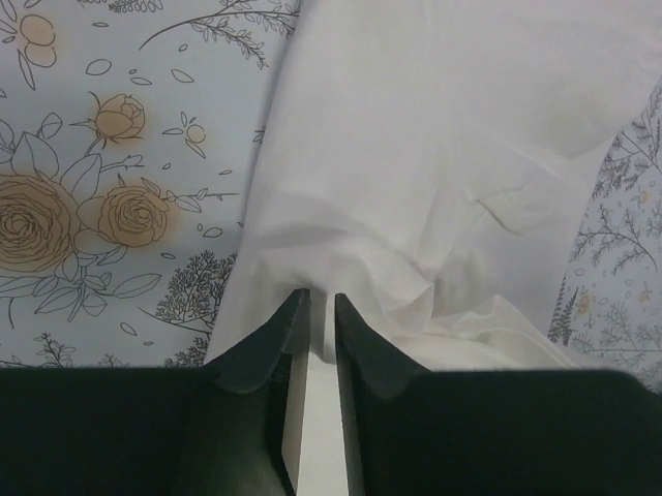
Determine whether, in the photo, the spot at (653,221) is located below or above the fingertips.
above
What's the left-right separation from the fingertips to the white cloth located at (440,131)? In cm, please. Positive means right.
6.2
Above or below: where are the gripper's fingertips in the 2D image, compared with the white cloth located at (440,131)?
below
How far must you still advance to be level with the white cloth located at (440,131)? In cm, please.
10.3
